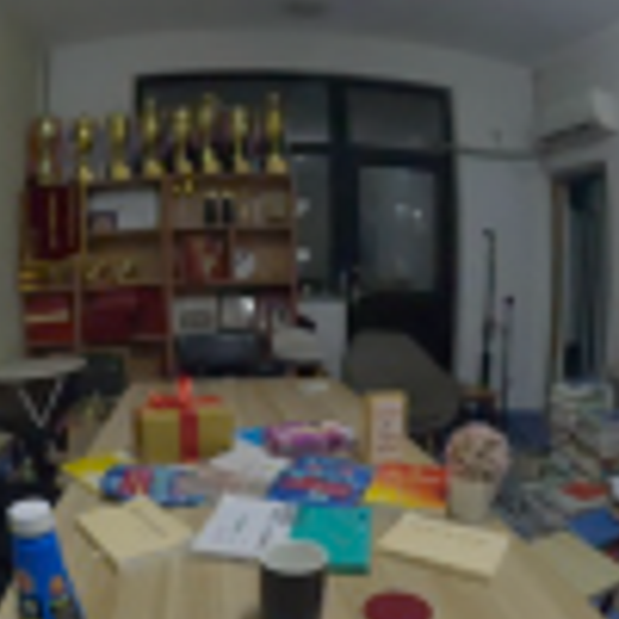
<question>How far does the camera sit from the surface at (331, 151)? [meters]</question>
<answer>Around 3.92 m.</answer>
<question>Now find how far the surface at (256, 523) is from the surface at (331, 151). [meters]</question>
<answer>Around 3.46 m.</answer>
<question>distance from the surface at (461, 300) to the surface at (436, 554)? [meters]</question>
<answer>Around 3.56 m.</answer>
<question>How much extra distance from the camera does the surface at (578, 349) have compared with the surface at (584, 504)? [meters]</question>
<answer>Around 2.11 m.</answer>
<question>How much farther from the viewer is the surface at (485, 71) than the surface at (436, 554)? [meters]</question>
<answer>Around 3.27 m.</answer>
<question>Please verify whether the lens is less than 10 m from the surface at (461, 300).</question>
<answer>Yes.</answer>
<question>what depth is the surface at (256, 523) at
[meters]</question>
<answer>Around 0.84 m.</answer>
